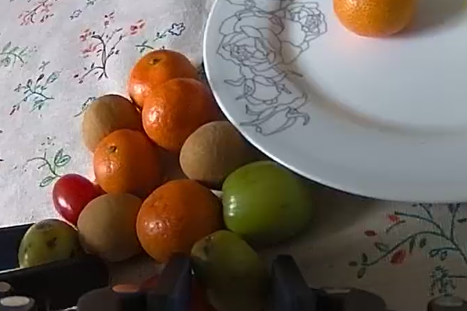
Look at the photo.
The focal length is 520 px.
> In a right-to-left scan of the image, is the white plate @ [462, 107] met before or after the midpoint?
Before.
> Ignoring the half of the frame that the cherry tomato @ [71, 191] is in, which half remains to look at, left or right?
Right.
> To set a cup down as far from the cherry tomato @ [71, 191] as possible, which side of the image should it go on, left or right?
Right.
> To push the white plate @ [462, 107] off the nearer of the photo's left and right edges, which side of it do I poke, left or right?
Left.
